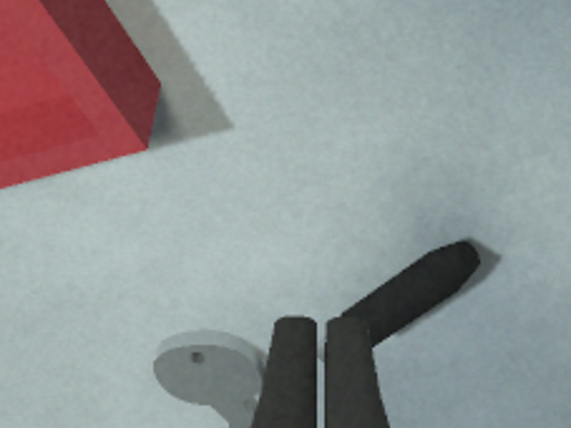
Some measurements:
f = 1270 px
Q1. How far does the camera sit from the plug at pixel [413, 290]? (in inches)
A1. It's roughly 9.5 in from the lens.

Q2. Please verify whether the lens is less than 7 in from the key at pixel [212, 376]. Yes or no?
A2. No

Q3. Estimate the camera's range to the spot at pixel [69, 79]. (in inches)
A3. The camera is 7.7 in from the spot at pixel [69, 79].

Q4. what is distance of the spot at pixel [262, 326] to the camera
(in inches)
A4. The depth is 10.5 in.

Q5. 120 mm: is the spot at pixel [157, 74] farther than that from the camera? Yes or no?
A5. Yes

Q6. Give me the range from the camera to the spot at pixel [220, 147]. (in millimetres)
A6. Around 227 mm.

